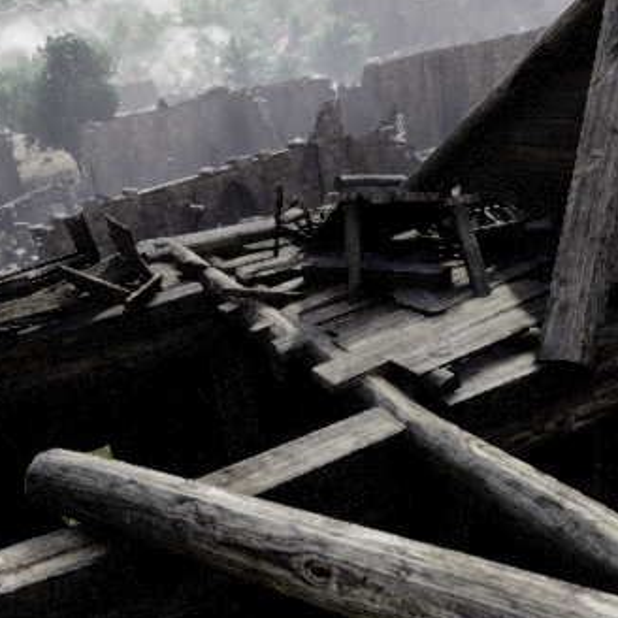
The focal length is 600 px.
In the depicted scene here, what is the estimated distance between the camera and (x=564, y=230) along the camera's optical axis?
548 centimetres

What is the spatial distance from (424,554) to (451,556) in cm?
12

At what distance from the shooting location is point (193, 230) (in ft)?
66.6

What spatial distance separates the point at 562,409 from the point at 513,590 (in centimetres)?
300

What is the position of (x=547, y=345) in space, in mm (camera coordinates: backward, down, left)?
(-5059, 312, -1906)

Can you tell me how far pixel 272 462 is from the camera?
4309 mm

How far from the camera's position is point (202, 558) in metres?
3.29

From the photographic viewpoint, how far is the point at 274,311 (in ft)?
22.1

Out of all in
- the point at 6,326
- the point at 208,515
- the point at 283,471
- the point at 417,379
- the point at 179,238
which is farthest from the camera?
the point at 179,238

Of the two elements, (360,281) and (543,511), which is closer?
(543,511)

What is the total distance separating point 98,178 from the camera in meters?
39.2

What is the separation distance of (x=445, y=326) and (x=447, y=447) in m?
1.70

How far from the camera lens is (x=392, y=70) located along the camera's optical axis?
139 ft

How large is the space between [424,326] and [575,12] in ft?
14.5

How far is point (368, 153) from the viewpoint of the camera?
3134 centimetres

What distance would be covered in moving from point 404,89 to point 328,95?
686cm

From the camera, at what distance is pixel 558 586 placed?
103 inches

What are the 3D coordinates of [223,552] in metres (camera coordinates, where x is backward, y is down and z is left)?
(-3.20, 1.34, 0.48)

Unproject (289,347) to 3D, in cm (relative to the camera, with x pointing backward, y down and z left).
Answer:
(-598, 40, 22)

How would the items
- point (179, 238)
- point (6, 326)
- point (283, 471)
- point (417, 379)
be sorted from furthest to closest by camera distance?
point (179, 238)
point (6, 326)
point (417, 379)
point (283, 471)

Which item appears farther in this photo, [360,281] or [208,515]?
[360,281]

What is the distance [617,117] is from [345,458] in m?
3.91

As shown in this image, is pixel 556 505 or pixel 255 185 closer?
pixel 556 505
